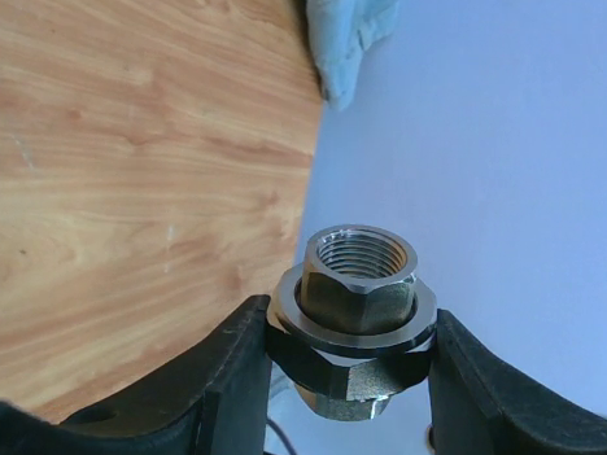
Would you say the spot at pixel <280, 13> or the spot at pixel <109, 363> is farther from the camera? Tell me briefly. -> The spot at pixel <280, 13>, I'd say.
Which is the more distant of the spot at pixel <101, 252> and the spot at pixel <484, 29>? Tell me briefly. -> It's the spot at pixel <484, 29>.
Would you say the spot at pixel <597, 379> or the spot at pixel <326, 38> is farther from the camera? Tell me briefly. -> The spot at pixel <597, 379> is the farther one.
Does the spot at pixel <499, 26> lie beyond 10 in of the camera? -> yes
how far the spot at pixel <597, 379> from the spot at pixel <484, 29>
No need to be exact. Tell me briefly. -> Best guess: 19 in.
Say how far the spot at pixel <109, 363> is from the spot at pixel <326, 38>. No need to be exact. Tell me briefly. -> About 15 in, straight-line.
